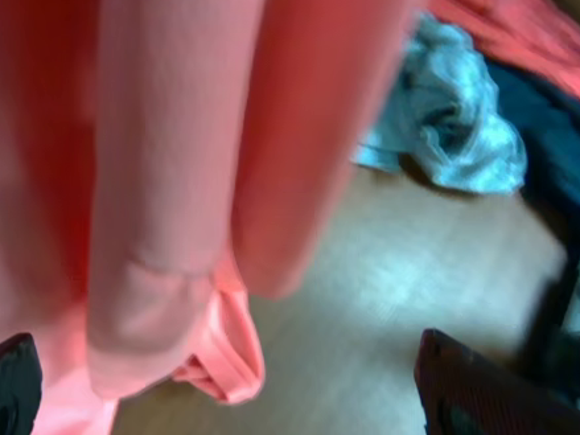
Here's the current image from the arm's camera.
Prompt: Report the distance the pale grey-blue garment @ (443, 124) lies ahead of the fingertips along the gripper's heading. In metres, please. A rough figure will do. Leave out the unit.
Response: 0.33

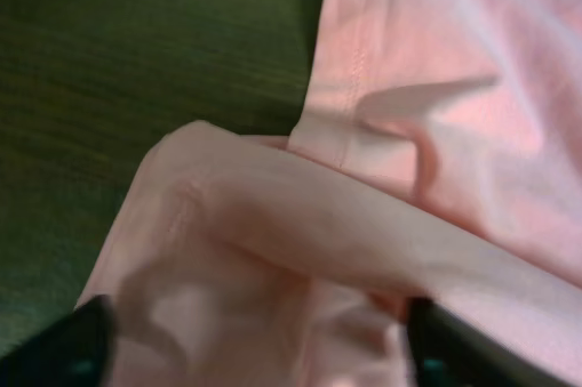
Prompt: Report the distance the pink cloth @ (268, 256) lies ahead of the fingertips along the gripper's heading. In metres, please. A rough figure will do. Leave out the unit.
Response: 0.03

